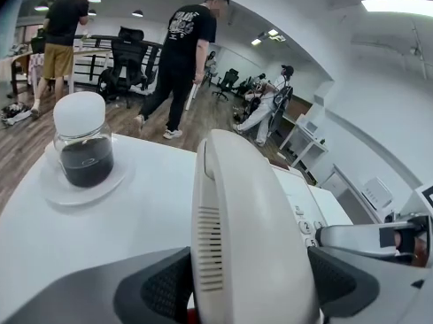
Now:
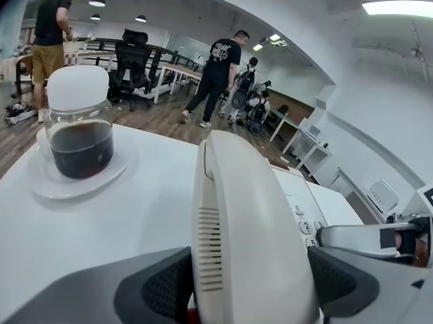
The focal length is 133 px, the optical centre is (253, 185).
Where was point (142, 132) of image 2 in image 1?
[139, 140]
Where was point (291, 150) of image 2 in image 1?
[288, 145]
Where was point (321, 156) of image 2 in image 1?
[318, 152]
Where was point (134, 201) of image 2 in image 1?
[136, 207]
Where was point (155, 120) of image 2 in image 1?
[152, 117]
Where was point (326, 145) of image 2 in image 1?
[323, 141]
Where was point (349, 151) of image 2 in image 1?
[345, 148]
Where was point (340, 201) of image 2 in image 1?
[329, 200]
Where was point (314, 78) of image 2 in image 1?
[313, 74]
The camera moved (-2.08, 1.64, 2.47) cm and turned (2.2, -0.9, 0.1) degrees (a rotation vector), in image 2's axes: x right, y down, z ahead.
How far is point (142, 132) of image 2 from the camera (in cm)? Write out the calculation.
In image 1: (139, 140)
Lens distortion: too large to triangulate
Depth by eye ≈ 17.7 cm
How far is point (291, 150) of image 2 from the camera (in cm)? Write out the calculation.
In image 1: (288, 145)
Lens distortion: small
With the camera's turn undone = (288, 145) rotated by (-2.2, 0.9, -0.1) degrees = (290, 150)
Parallax in x = 290 − 291 = -1 px, too small to triangulate
Depth by eye ≈ 349.9 cm
